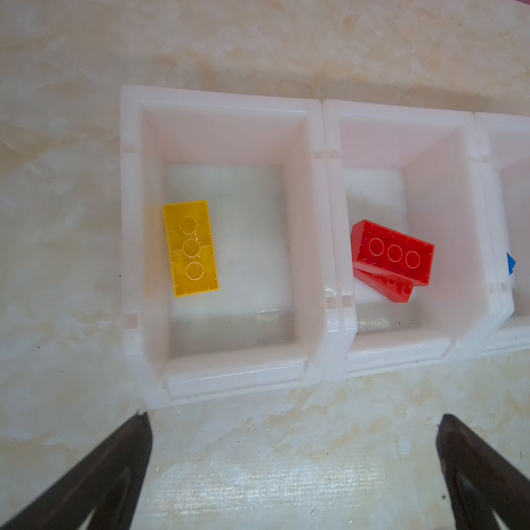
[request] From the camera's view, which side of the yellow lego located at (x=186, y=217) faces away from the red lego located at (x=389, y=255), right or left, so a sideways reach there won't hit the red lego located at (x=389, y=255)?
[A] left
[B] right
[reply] A
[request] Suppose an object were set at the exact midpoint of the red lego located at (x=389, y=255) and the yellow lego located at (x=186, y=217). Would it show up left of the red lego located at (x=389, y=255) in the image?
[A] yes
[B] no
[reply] A
